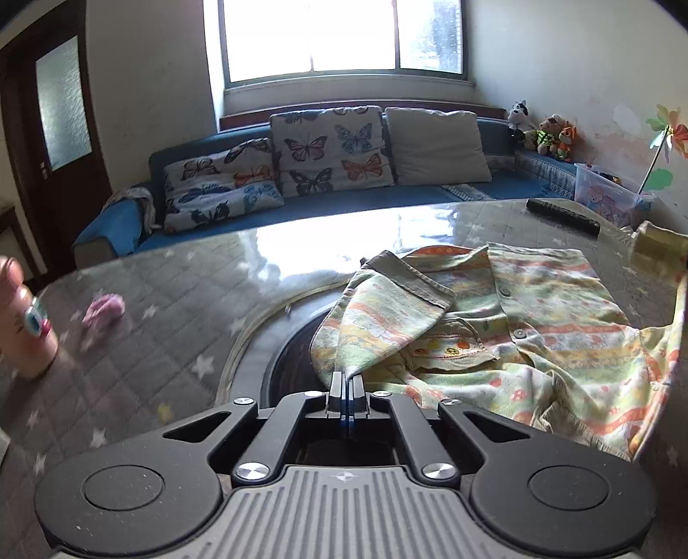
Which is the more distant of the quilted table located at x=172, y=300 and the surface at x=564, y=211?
surface at x=564, y=211
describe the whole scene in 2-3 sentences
A light multicolored shirt with buttons and a pocket is spread on a table with a grey quilted star-print surface, and the black gripper is at its left side. A pink bottle and a small pink item are on the left of the table, with a black remote-like object and a clear plastic bin toward the back right. Behind it there's a blue sofa with butterfly-print cushions, a plain pale cushion and some stuffed toys, under a bright window, with a dark wooden door on the left.
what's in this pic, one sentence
A gripper reaches toward a patterned button-up shirt on a table with a star-print quilted cover, with a blue sofa and a bright window behind it.
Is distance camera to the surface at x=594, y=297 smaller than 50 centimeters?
Yes
